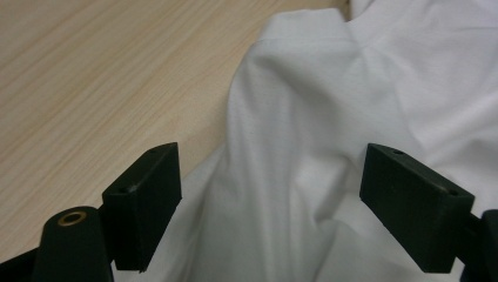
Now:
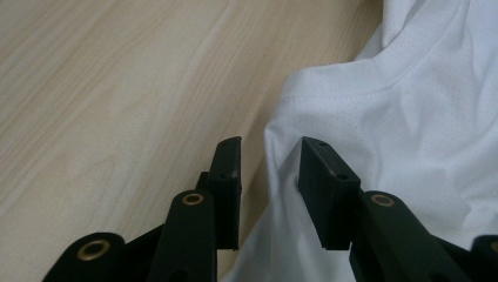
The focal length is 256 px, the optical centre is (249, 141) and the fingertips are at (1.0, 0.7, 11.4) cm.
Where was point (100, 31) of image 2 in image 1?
[173, 63]
